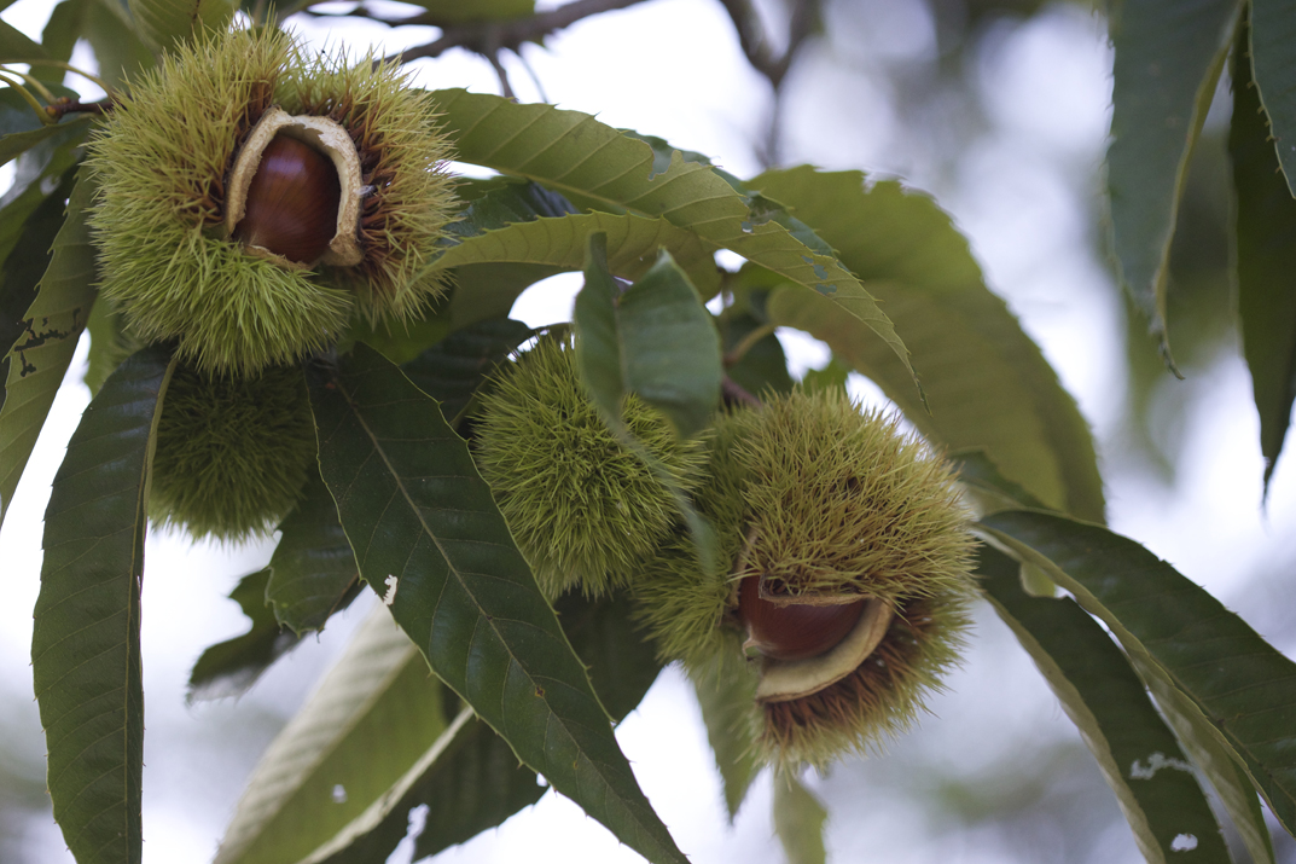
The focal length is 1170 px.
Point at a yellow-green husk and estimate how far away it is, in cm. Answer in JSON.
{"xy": [191, 184], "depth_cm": 24.0}
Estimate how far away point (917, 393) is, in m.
0.352
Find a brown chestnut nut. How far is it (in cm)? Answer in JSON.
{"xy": [794, 625], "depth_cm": 26.6}
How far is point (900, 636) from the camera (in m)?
0.277
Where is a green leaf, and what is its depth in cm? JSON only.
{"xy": [471, 590], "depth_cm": 23.5}
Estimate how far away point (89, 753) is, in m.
0.237
